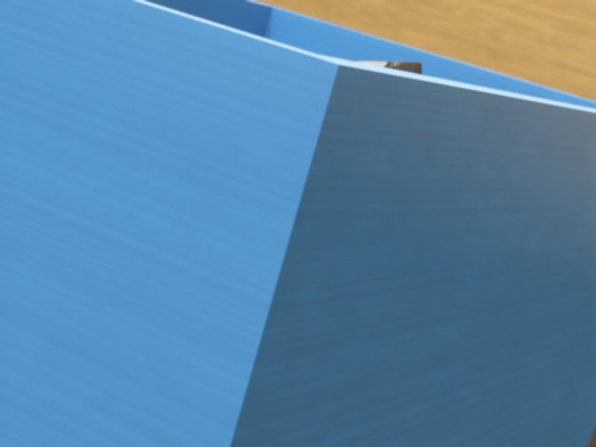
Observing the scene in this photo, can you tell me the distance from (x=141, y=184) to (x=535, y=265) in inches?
6.30

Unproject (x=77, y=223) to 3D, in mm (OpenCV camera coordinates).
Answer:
(-45, 0, 272)

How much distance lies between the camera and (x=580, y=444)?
0.515 meters

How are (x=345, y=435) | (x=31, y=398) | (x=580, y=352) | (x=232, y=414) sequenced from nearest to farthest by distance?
1. (x=232, y=414)
2. (x=31, y=398)
3. (x=345, y=435)
4. (x=580, y=352)

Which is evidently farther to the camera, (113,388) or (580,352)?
(580,352)

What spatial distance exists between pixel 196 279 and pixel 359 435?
0.245ft

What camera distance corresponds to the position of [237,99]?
0.253m

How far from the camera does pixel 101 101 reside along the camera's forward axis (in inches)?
10.58

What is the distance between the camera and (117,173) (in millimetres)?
267

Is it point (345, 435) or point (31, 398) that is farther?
point (345, 435)

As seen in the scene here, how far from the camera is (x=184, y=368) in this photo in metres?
0.260

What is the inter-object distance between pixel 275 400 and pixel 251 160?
0.050 metres

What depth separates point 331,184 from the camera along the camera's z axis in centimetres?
25.6

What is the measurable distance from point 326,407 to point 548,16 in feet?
8.995

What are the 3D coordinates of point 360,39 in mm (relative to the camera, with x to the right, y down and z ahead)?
(27, -78, 560)

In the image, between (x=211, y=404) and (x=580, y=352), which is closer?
(x=211, y=404)

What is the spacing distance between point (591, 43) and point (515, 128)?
2.640 meters

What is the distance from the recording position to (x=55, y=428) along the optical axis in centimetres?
27.6

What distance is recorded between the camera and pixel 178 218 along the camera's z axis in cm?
26.0

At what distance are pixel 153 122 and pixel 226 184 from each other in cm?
2.1

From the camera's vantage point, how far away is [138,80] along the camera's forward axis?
0.867 feet

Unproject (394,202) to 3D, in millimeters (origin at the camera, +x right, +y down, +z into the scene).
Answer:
(21, -5, 285)

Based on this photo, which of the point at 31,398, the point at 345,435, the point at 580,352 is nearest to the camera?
the point at 31,398
